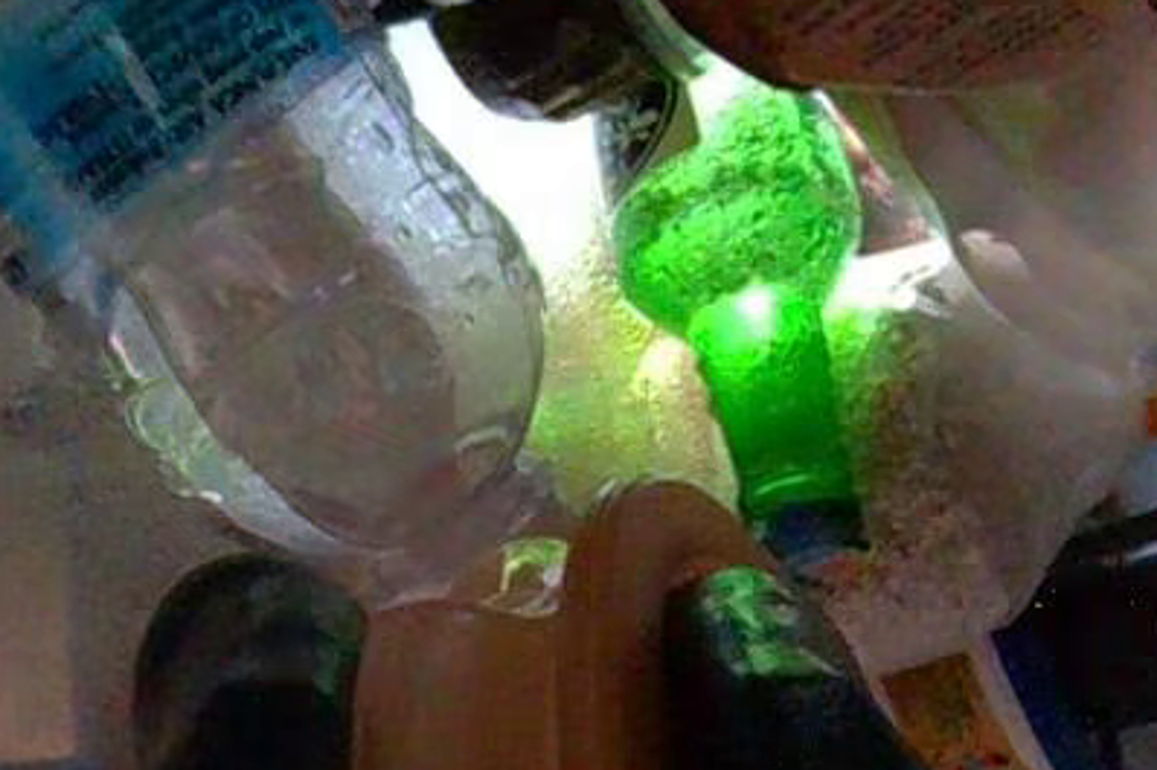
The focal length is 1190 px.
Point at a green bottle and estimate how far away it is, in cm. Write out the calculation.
Position in the image: (736, 236)
Endpoints: (735, 97), (739, 480)
Size in pixels = sqrt((739 - 735)^2 + (480 - 97)^2) = 383 px
Physical size ≈ 10.2 cm
Depth = focal length * physical size / size in pixels = 1190 * 10.2 / 383 = 31.7 cm
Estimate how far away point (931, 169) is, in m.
0.286
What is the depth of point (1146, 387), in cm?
32.2
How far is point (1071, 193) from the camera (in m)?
0.276
